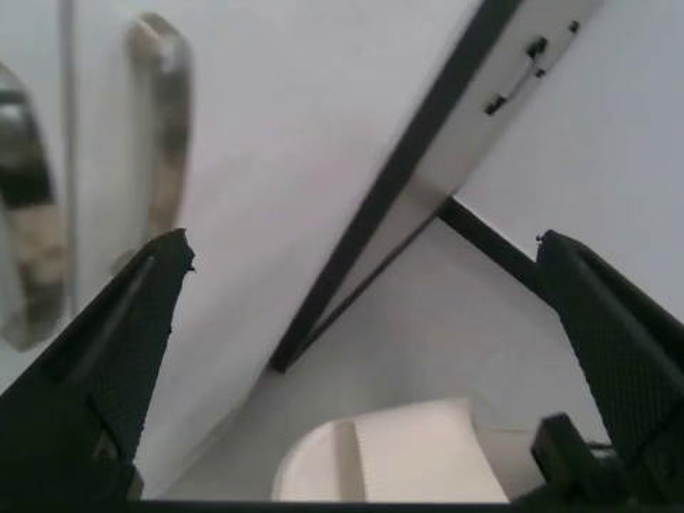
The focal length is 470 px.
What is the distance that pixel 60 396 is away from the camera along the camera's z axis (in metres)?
0.073

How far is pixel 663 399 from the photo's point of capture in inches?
3.11

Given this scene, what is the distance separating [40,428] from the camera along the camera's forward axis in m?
0.068

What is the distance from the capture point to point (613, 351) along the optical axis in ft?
0.304

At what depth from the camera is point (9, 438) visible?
67 mm

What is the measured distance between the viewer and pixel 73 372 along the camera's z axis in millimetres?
78

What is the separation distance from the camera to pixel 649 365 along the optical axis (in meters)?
0.083
